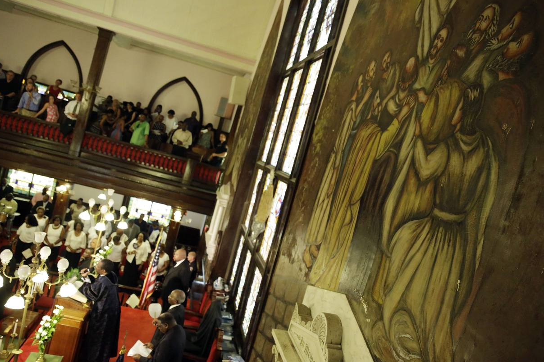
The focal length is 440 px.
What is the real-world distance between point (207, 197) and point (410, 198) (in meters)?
10.6

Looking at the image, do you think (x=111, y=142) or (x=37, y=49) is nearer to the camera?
(x=111, y=142)

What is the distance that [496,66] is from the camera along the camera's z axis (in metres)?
2.15

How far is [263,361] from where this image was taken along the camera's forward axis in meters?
4.92

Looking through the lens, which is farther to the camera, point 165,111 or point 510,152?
point 165,111

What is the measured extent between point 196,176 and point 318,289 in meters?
9.63

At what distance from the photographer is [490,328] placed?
1760 mm

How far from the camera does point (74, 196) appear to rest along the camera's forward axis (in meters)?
16.7

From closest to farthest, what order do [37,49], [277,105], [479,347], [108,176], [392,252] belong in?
[479,347]
[392,252]
[277,105]
[108,176]
[37,49]

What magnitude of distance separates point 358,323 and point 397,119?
144 cm

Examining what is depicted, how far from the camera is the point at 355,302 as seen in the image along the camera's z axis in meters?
2.96

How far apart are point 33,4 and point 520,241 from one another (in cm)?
1420

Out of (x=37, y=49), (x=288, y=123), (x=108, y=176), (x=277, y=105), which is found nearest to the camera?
(x=288, y=123)

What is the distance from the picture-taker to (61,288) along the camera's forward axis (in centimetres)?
556

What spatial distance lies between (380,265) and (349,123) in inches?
69.1

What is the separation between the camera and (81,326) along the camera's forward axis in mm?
6534

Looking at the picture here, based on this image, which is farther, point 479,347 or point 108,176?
point 108,176

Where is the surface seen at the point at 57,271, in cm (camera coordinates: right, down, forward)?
(-485, 204, 992)

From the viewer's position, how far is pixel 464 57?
2.47 meters

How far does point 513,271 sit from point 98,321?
252 inches

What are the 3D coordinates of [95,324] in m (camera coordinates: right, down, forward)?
(-2.69, 2.20, 6.68)

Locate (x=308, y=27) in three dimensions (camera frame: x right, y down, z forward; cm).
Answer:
(72, -300, 856)

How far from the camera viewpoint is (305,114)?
21.9 ft
